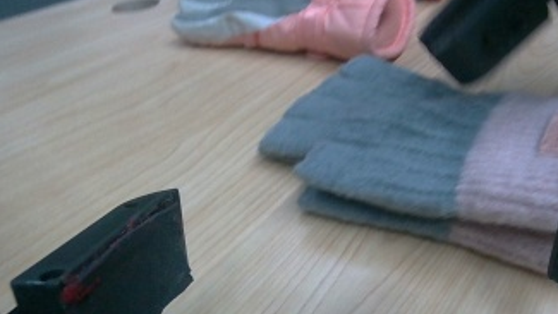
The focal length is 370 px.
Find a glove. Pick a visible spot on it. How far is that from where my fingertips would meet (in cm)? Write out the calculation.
Where the fingertips would meet: pixel (366, 213), depth ~ 11.2 cm
Glove: pixel (342, 23), depth ~ 24.2 cm
Forward = object depth - fingertip depth = 24.2 - 11.2 = 13.0 cm
Right of the fingertips ~ -0.3 cm
Down from the fingertips ~ -11.7 cm
Total distance = sqrt(forward**2 + right**2 + down**2) = sqrt(13.0**2 + (-0.3)**2 + (-11.7)**2) = 17.5 cm
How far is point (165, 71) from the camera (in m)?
0.279
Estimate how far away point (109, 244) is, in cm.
6.6
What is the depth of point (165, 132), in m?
0.219
